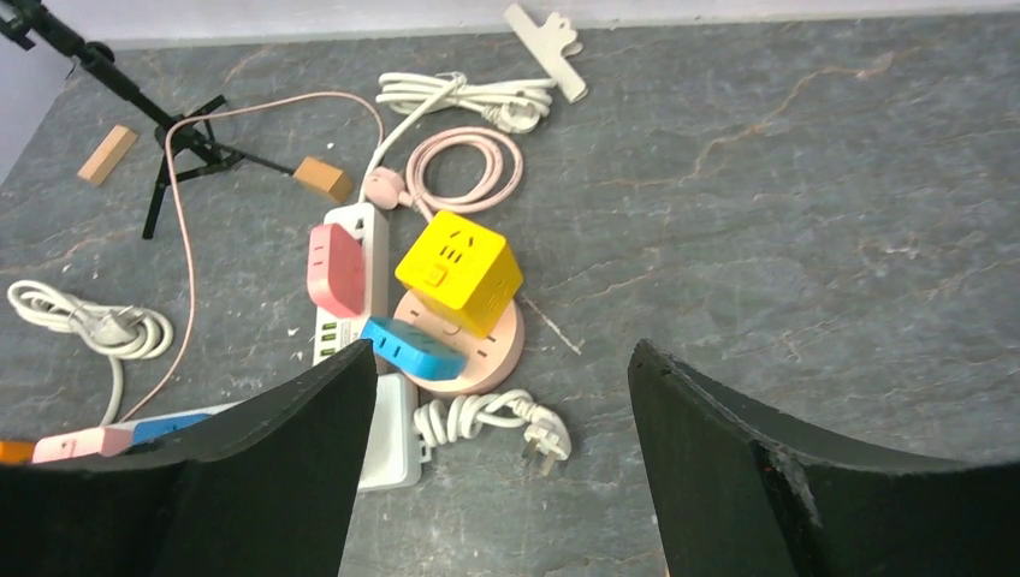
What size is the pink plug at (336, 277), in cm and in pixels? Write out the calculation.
Physical size ≈ 6.9 cm
Endpoints: (336, 224), (336, 316)
Size in pixels = 316 - 224 = 92 px
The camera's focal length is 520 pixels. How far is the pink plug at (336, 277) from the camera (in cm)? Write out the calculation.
Distance from the camera = focal length × physical size / size in pixels = 520 × 6.9 / 92 = 39.0 cm
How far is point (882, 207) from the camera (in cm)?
38.1
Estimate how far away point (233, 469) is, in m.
0.072
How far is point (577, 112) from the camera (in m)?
0.479
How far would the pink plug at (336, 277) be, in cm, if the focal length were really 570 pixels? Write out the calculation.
Distance from the camera = focal length × physical size / size in pixels = 570 × 6.9 / 92 = 42.8 cm
